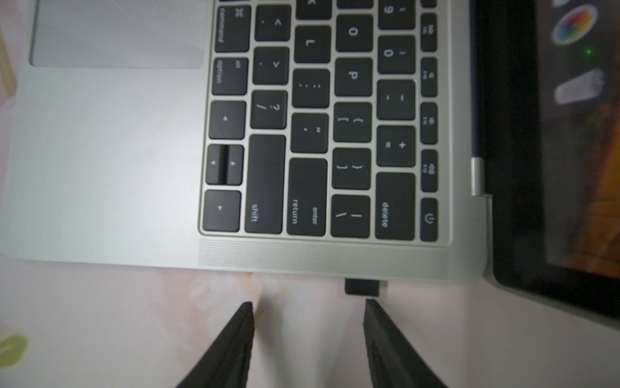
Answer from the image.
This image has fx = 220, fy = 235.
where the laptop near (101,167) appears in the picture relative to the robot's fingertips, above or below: Above
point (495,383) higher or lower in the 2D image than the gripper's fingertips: Lower
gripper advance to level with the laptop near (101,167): 0.030 metres
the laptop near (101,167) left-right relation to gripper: Left
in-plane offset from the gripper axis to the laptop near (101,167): 0.096 metres to the left, 0.051 metres up
